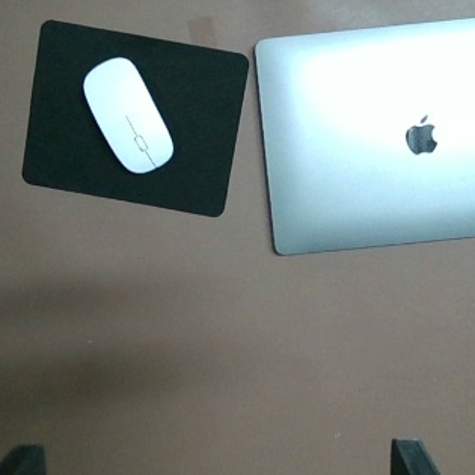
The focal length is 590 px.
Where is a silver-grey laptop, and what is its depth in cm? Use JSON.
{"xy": [412, 133], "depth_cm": 57.1}
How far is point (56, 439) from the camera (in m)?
0.627
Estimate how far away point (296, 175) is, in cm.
57.9
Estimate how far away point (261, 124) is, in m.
0.578
